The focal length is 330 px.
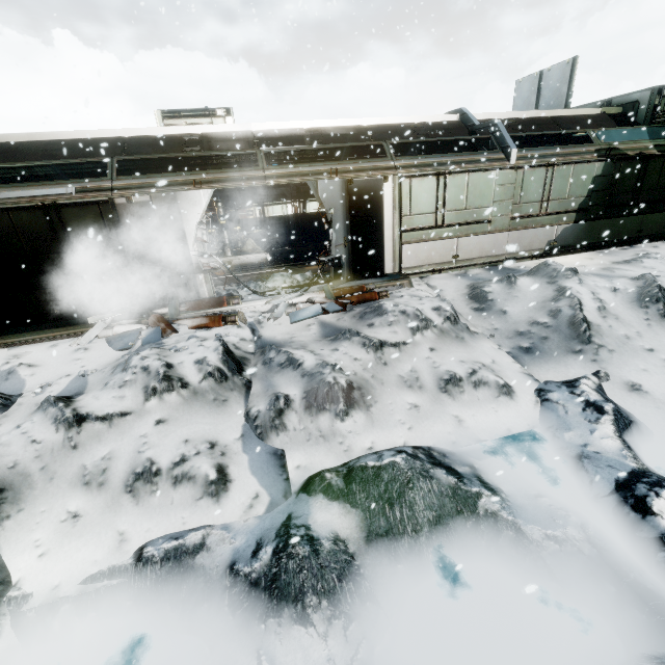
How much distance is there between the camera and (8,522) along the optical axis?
3.99 meters

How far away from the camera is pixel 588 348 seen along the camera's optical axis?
657 centimetres

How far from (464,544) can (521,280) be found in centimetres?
700

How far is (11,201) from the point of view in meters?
7.41

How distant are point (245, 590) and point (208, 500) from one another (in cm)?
119

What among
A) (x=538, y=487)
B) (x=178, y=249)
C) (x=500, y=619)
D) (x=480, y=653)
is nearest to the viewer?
(x=480, y=653)

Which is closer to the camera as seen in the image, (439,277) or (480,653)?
(480,653)

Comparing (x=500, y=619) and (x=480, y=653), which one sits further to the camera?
(x=500, y=619)

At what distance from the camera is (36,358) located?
6.99m

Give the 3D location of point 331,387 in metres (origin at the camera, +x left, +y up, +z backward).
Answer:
(0.01, -0.85, -5.21)

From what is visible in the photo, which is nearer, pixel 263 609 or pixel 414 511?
pixel 263 609

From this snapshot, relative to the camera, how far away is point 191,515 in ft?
13.5

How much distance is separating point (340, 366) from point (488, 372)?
271 centimetres

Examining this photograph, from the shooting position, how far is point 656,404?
5.48 meters

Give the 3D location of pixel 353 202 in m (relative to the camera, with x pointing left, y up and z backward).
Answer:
(-0.58, 3.55, -9.04)

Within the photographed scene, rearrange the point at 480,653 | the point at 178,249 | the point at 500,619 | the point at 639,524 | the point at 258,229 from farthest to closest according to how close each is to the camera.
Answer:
the point at 258,229 > the point at 178,249 > the point at 639,524 > the point at 500,619 > the point at 480,653

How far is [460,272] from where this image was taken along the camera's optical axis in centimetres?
1035

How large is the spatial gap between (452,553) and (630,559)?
1.85 meters

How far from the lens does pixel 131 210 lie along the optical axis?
793 centimetres

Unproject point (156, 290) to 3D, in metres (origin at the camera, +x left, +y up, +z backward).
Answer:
(4.62, 1.10, -8.73)

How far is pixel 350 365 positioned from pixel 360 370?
191 mm

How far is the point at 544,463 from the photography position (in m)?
4.88

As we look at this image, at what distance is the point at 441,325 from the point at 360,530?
4.48 m
